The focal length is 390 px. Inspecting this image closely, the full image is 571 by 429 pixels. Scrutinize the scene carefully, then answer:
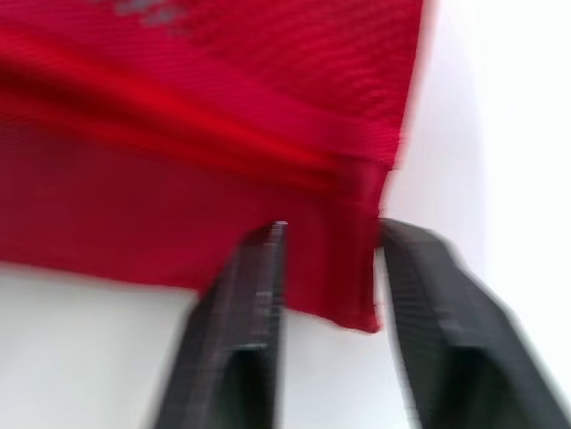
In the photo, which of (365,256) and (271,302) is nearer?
(271,302)

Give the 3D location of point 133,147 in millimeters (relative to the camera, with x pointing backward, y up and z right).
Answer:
(-86, 15, -33)

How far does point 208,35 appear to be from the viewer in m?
0.086

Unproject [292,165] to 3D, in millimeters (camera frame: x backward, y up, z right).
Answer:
(-94, 12, 2)

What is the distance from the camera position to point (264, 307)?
0.064 metres

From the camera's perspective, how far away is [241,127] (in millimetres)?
90

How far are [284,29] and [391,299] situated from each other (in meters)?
0.064

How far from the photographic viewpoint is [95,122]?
0.274ft

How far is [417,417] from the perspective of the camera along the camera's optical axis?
0.070 metres

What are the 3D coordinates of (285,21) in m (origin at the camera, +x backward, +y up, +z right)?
(-0.087, 0.043, 0.000)

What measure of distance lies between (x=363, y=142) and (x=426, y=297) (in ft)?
0.140

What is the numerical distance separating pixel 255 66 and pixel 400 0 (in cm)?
4.1

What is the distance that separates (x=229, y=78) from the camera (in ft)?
0.292

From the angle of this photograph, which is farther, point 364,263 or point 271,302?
point 364,263

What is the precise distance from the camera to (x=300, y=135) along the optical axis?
94 millimetres

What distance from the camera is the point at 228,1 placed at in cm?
8.4

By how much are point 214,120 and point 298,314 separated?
50 millimetres

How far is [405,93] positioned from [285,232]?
47 mm

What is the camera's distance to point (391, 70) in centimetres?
9.6

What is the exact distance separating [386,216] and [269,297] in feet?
0.157
